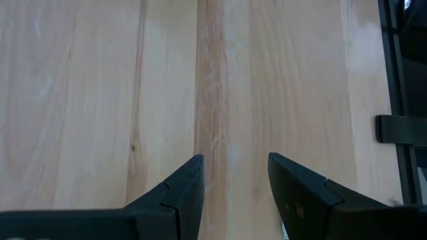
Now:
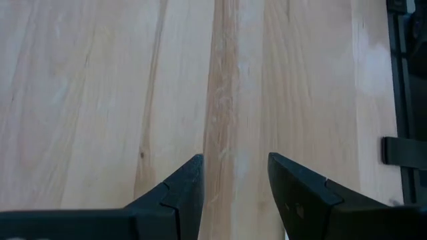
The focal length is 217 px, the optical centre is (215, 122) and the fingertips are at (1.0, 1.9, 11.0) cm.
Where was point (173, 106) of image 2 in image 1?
[161, 98]
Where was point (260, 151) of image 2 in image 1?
[252, 137]
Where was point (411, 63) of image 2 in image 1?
[402, 39]
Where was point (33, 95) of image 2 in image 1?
[17, 94]
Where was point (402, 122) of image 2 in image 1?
[396, 98]
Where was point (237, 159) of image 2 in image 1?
[230, 147]
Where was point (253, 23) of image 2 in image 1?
[238, 7]
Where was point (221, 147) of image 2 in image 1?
[213, 135]
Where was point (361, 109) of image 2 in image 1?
[354, 88]
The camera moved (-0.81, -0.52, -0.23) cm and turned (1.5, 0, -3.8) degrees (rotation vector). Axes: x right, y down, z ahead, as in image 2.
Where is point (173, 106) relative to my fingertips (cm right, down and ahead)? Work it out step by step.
Match in image 1: (161, 98)
Lens distortion: small
Without the rotation = (161, 98) rotated by (-1.5, 0, 3.8) degrees = (163, 100)
Parallax in x = 163 - 173 = -10 px
Pixels from centre = 163 - 215 = -52 px
Depth = (focal length * move right - pixels from centre * move ahead) / parallax = (217 * (-0.81) - (-52) * (-0.23)) / (-10) = (-175.77 - 11.96) / (-10) = -187.73 / (-10) = 18.8 cm
Right of the camera = (x - centre x) * depth / focal length = (173 - 215) * 18.8 / 217 = -3.6 cm
Down from the camera = (y - centre y) * depth / focal length = (106 - 122) * 18.8 / 217 = -1.4 cm
From the fingertips = (right, down, depth) - fingertips = (-3.6, -1.4, 18.8) - (1.0, 1.9, 11.0) = (-4.6, -3.3, 7.8) cm
Between the fingers? no
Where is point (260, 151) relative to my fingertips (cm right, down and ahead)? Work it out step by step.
Match in image 1: (252, 137)
Lens distortion: small
Without the rotation = (252, 137) rotated by (-1.5, 0, 3.8) degrees = (251, 145)
Parallax in x = 251 - 260 = -9 px, too small to triangulate
Depth ~ 19.0 cm
Right of the camera = (x - centre x) * depth / focal length = (260 - 215) * 19.0 / 217 = 3.9 cm
Down from the camera = (y - centre y) * depth / focal length = (151 - 122) * 19.0 / 217 = 2.5 cm
From the fingertips = (right, down, depth) - fingertips = (3.9, 2.5, 19.0) - (1.0, 1.9, 11.0) = (2.9, 0.6, 8.0) cm
Between the fingers? no
